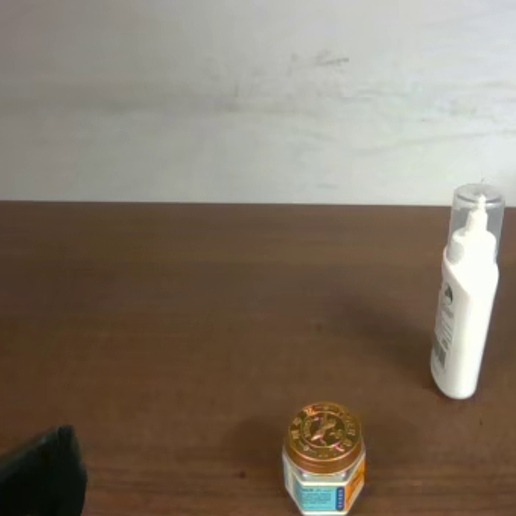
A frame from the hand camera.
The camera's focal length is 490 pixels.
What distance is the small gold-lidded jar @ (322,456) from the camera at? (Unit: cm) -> Close to 24.7 cm.
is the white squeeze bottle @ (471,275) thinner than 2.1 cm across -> no
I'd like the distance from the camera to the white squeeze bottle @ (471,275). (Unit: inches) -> It's roughly 11.6 in from the lens.
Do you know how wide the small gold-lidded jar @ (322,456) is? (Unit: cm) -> It's about 4.2 cm across.
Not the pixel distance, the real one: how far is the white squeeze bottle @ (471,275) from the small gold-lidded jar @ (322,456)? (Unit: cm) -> Approximately 13.6 cm.
